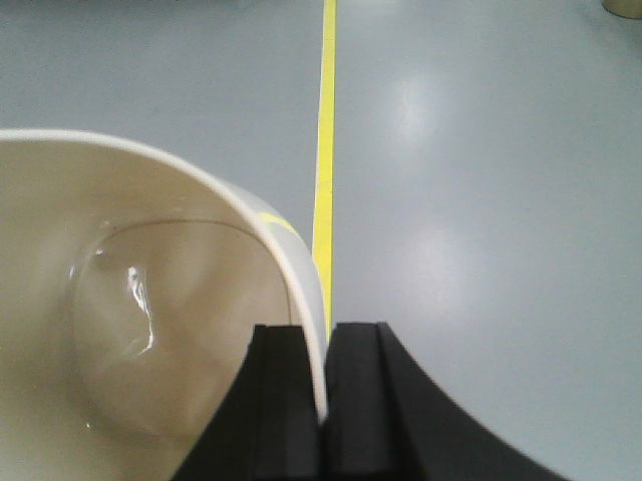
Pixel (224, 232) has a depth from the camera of 206 mm.
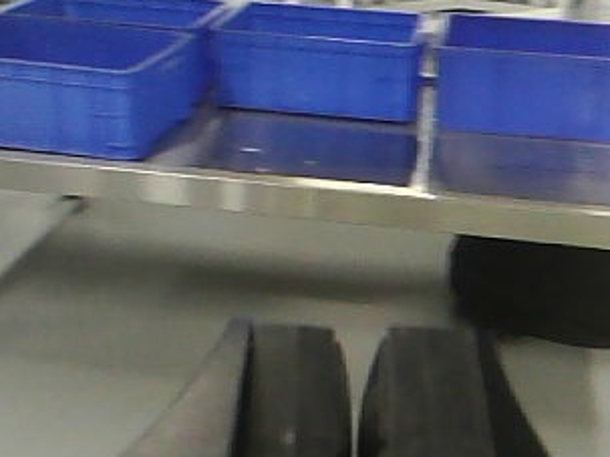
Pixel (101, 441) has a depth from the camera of 1606 mm.
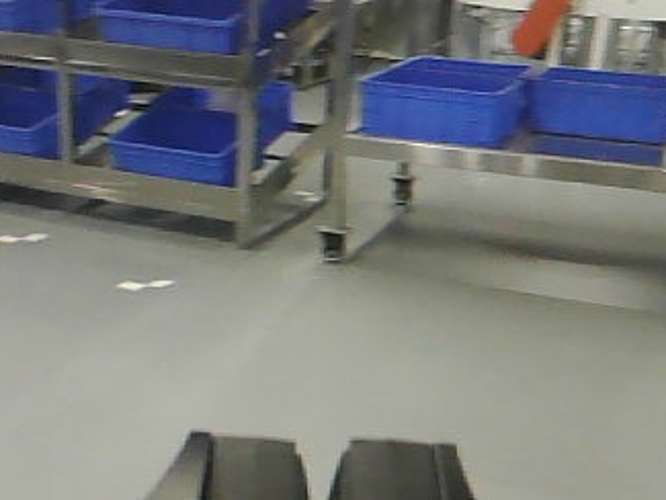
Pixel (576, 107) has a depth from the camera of 3012 mm.
